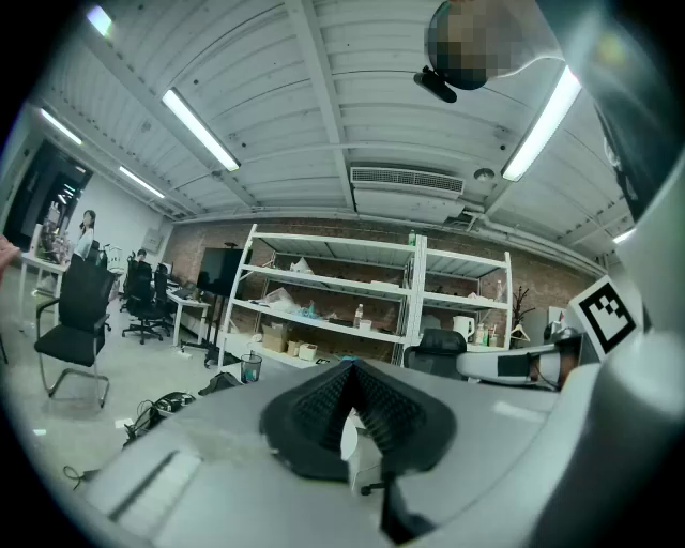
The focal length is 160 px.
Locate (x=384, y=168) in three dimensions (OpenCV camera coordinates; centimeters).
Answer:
(39.4, -111.2, 143.2)

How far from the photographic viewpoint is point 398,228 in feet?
6.85

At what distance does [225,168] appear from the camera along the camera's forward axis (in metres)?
1.62

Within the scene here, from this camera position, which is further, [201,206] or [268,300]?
[201,206]

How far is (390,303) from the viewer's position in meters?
1.89

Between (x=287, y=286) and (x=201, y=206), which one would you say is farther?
(x=201, y=206)

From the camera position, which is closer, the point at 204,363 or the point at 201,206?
the point at 204,363

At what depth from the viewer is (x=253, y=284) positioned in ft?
7.49

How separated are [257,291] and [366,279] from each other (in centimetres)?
161.7

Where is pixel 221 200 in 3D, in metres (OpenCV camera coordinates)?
(-2.615, -1.621, 2.694)

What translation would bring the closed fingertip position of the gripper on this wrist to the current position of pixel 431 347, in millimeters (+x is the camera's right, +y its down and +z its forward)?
(548, 398, 817)

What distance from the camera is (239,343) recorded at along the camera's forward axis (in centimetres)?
144.5

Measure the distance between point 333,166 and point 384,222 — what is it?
95.7cm

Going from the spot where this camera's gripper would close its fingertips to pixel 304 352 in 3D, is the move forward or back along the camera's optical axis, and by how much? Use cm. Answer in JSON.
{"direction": "forward", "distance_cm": 129.8}

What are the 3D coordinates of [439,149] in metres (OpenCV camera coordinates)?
(0.855, -1.180, 1.121)

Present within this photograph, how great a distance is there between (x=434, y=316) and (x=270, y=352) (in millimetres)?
1825

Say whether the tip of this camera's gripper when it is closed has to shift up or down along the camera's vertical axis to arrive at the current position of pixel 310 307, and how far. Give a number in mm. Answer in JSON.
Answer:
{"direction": "down", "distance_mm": 299}

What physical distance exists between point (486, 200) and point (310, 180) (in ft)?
7.68

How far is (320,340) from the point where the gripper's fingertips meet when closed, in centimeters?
199.1

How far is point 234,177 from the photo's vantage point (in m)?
2.03

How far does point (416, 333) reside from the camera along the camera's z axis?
121.2cm

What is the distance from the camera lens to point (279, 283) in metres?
2.19

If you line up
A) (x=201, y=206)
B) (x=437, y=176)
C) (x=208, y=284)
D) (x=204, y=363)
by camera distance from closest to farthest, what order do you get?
1. (x=437, y=176)
2. (x=204, y=363)
3. (x=208, y=284)
4. (x=201, y=206)

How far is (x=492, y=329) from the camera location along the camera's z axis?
1.20 metres

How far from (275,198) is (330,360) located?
8.717ft

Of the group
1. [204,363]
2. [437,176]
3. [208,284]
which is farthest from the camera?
[208,284]

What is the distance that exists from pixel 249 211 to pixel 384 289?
2723 millimetres
